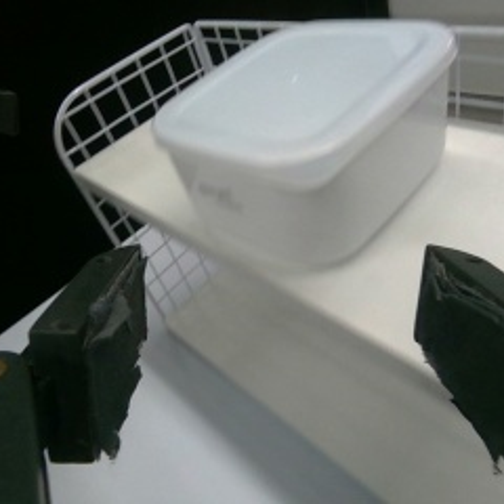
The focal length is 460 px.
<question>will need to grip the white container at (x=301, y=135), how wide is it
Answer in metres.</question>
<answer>0.140</answer>
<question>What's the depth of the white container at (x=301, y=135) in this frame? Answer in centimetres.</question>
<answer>18.2</answer>
